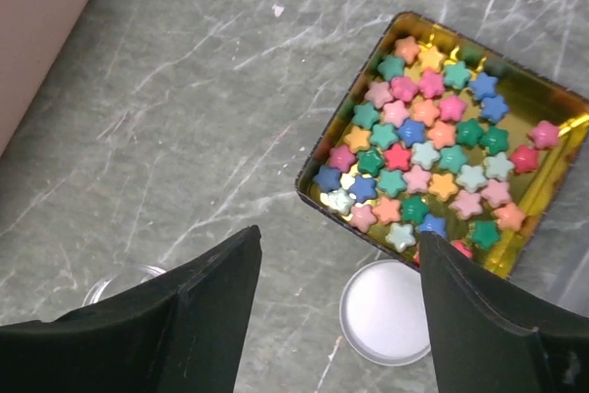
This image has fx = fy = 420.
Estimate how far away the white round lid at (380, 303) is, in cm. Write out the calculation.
True span ≈ 8.5 cm
Edge pixels: (375, 262), (389, 364)
Span in pixels = √((389 - 375)² + (364 - 262)²) = 103 px
Distance from the camera = focal length · true span / span in pixels = 420 · 8.5 / 103 = 34.7 cm
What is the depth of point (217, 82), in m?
0.397
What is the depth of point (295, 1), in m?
0.398
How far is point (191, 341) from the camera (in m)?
0.087
